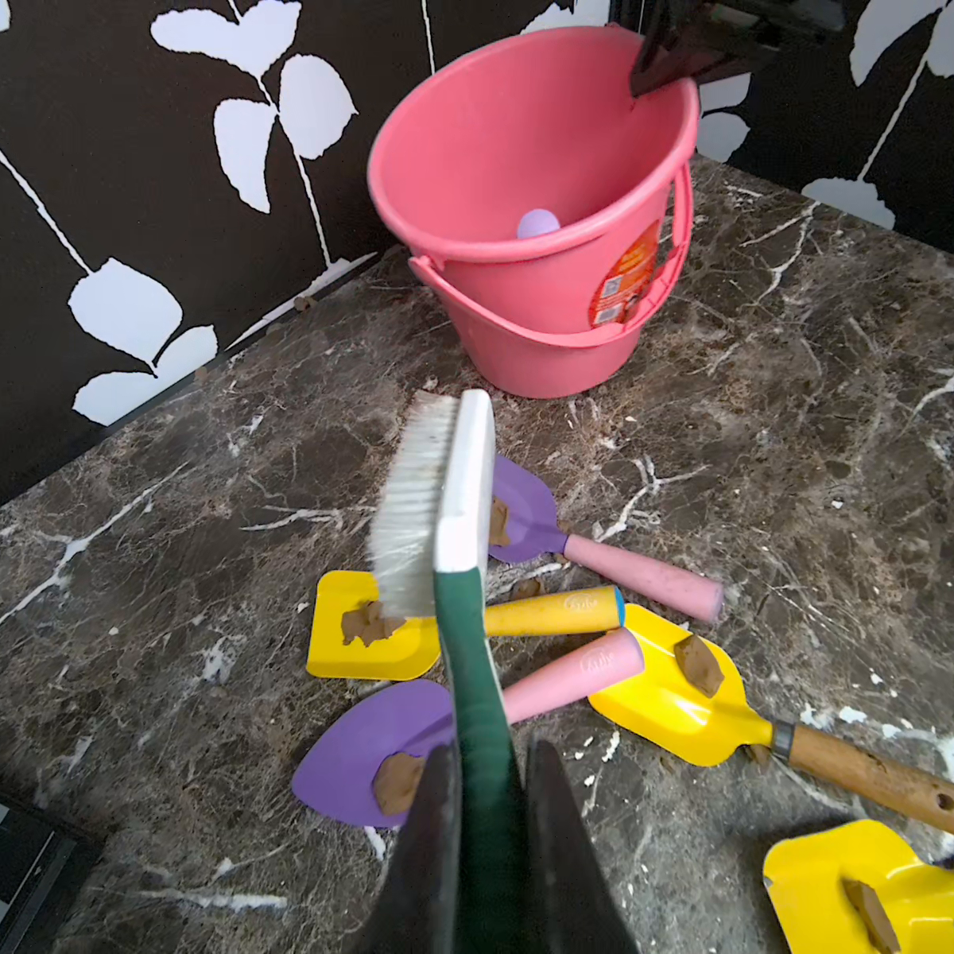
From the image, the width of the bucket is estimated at 7.1 in.
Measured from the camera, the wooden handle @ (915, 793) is 10.4 in away.
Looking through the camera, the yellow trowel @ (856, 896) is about 10.3 in away.
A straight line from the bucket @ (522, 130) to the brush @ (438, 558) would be 16.0 in long.
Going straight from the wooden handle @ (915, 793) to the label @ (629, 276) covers 11.8 in.
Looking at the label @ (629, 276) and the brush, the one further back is the label.
